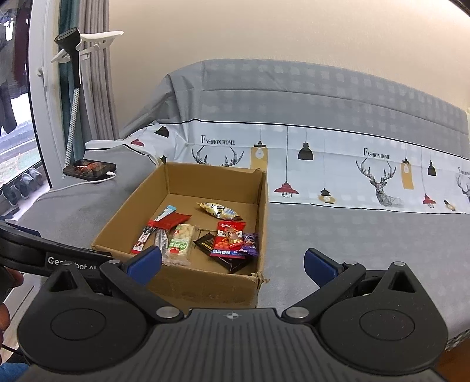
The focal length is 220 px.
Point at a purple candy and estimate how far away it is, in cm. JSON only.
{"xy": [248, 245], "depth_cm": 41.5}
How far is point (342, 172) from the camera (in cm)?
73.8
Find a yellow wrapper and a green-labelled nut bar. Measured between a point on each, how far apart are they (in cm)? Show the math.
Yellow wrapper: at (219, 210), depth ≈ 55.2 cm
Green-labelled nut bar: at (180, 244), depth ≈ 43.2 cm
Offset in the image plane ≈ 9.5 cm
Depth offset = 55.2 − 43.2 = 12.0 cm
Straight-line distance = √(offset in the image plane² + depth offset²) = √(9.5² + 12.0²) = 15.3 cm
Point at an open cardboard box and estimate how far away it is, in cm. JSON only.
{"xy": [205, 288], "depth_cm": 30.6}
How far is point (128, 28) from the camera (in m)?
0.789
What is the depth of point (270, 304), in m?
0.382
